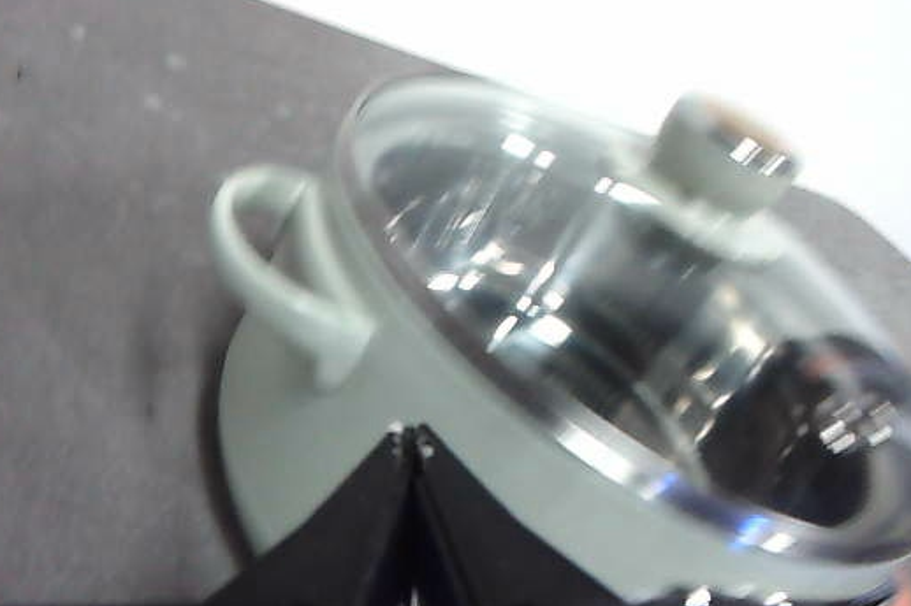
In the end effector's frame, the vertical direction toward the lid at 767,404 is down.
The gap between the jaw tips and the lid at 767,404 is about 237 mm.
